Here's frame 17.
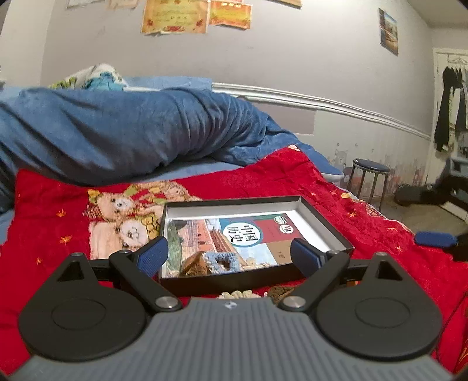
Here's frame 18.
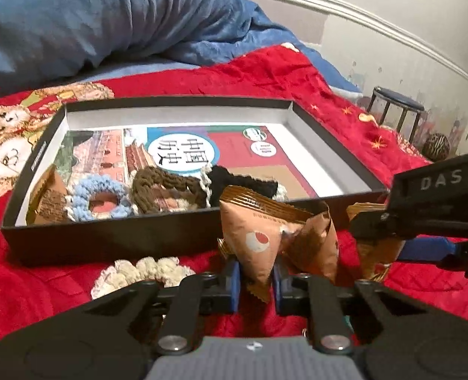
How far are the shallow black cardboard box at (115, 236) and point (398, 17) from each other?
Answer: 71.3 inches
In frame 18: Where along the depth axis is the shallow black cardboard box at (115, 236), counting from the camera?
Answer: 6.6 inches
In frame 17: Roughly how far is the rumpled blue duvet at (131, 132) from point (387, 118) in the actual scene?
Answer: 81.1 inches
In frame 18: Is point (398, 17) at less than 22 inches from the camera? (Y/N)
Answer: N
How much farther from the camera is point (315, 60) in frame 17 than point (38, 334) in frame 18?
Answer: 47.0 inches
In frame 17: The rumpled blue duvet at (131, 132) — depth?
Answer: 22.6 inches
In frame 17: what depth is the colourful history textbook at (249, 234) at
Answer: 16.5 inches
